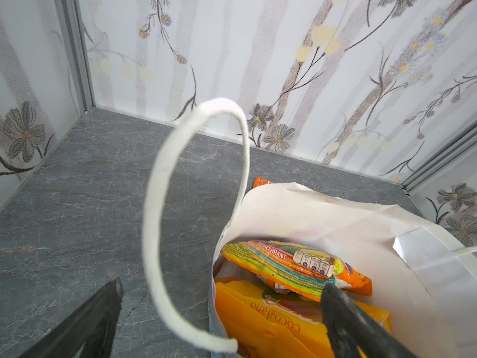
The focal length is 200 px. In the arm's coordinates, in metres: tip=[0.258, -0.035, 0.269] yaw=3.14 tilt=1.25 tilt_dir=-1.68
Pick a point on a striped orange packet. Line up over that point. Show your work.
Striped orange packet: pixel (284, 263)
Going straight down, the gripper lands at: (163, 353)
Error right in the picture ≈ 0.096 m
Error up in the picture ≈ 0.054 m
Picture right, in the arm's axes = (cos(yaw), sin(yaw)) = (cos(3.14), sin(3.14)) = (-1.000, 0.002)
Picture up, in the arm's axes = (-sin(yaw), cos(yaw)) = (-0.002, -1.000)
Move = error right · picture right + error up · picture up = 0.096 · (-1.000, 0.002) + 0.054 · (-0.002, -1.000) = (-0.096, -0.054) m
Goal = tip + move = (0.258, -0.035) + (-0.096, -0.054) = (0.162, -0.089) m
Distance to move = √((-0.096)² + (-0.054)²) = 0.110 m
Already lined up (within 0.02 m)? 0.110 ≥ 0.02, so no
